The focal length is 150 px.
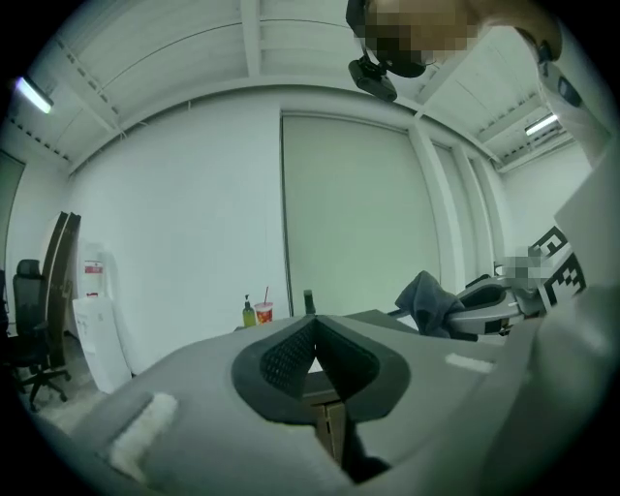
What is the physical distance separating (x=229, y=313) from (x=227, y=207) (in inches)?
25.24

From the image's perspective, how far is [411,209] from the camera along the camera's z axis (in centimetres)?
120.0

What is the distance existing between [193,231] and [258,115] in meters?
1.04

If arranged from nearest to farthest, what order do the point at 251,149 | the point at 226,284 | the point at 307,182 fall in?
the point at 226,284 → the point at 251,149 → the point at 307,182

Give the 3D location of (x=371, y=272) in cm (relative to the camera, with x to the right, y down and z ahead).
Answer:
(49.0, 21.9, 110.7)

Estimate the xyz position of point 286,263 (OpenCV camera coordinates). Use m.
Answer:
(-0.169, 0.131, 1.011)

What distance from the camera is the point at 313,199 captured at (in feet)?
3.64

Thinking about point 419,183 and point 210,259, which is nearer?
point 210,259

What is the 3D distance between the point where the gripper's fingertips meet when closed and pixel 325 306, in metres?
1.03

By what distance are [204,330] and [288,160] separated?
138.5cm

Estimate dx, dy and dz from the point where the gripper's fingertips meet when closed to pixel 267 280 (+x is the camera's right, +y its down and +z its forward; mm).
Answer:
(-252, 148, 698)

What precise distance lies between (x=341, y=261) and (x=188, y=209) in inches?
44.74

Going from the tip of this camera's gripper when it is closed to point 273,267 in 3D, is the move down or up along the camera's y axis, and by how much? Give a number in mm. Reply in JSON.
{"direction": "down", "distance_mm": 76}

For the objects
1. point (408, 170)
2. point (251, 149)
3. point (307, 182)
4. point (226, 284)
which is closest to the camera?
point (226, 284)

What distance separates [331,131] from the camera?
1181 mm

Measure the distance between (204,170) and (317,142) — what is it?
952 millimetres

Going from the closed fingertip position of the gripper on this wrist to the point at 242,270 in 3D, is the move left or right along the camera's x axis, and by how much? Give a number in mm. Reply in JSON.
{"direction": "left", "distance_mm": 399}

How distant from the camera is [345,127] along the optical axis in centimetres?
120.5

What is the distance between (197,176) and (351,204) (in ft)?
3.85

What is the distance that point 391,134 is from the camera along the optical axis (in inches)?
50.01

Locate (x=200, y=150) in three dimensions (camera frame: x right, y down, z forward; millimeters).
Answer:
(-831, -717, 829)

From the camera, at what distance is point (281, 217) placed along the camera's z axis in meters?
0.90

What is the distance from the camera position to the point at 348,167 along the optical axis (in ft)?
3.82

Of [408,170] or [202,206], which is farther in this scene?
[408,170]

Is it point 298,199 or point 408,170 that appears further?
point 408,170

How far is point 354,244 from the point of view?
1111 mm

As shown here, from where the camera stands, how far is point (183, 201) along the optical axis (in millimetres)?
778
